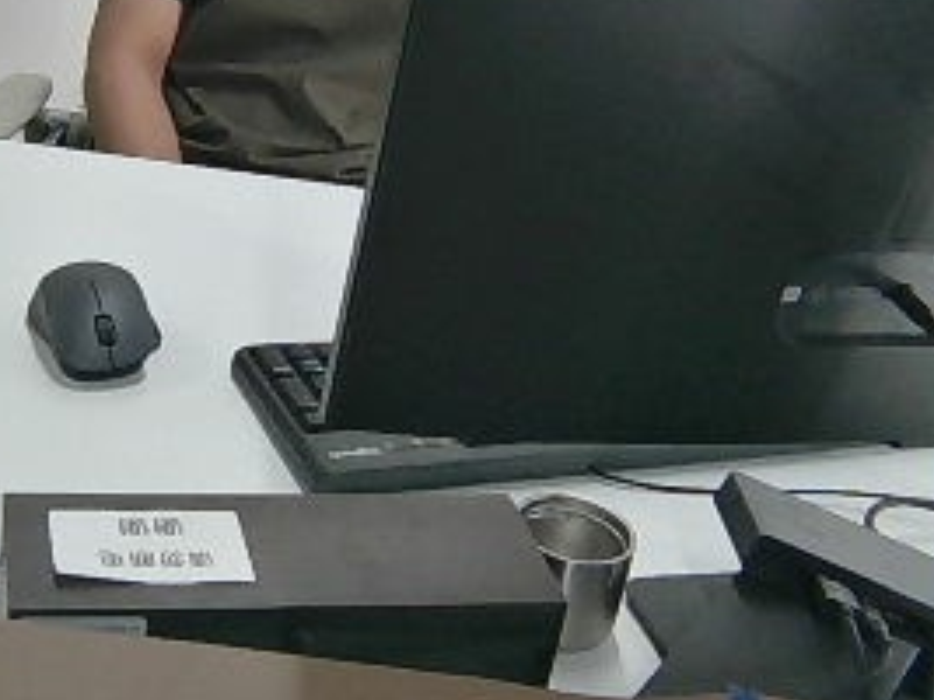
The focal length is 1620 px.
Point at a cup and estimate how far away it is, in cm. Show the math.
Location: (582, 537)
Edges: (569, 494), (608, 635)
Size in pixels = sqrt((608 - 569)^2 + (635 - 494)^2) = 146 px
Actual size ≈ 6.7 cm
Distance = focal length * actual size / size in pixels = 1620 * 6.7 / 146 = 74.3 cm
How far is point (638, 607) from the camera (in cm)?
77.3
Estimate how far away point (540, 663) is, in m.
0.67
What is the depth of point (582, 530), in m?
0.76
